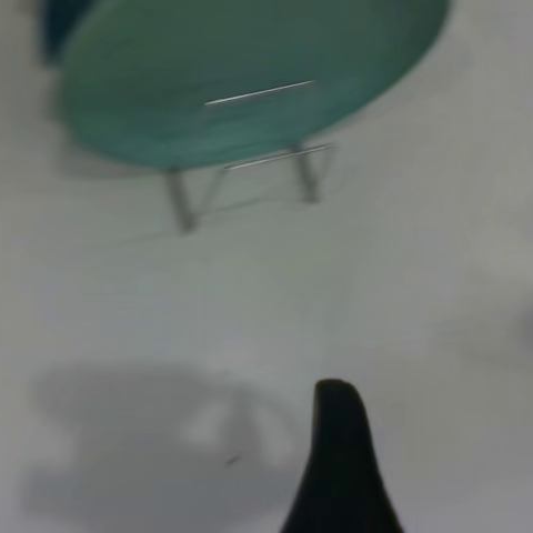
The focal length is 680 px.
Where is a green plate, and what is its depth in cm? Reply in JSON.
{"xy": [147, 63], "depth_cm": 33.0}
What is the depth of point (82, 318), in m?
0.417
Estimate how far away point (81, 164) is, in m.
0.434
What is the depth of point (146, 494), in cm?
40.3
